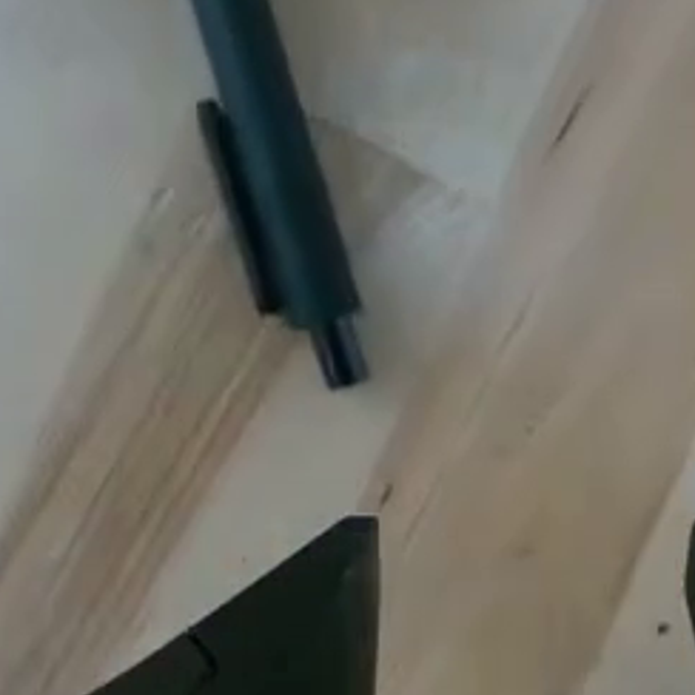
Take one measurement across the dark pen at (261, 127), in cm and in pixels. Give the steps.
Physical size ≈ 1.4 cm
Opposite edges: (209, 144), (307, 114)
Apparent size = √((307 − 209)² + (144 − 114)²) = 102 px
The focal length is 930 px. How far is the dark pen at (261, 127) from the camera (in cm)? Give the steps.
Depth = focal length × physical size ÷ apparent size = 930 × 1.4 ÷ 102 = 12.8 cm
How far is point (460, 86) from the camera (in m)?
0.132
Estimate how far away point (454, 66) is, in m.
0.132
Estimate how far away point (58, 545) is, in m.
0.125
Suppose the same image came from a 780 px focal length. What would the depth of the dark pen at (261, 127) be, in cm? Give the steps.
Depth = focal length × physical size ÷ apparent size = 780 × 1.4 ÷ 102 = 10.7 cm
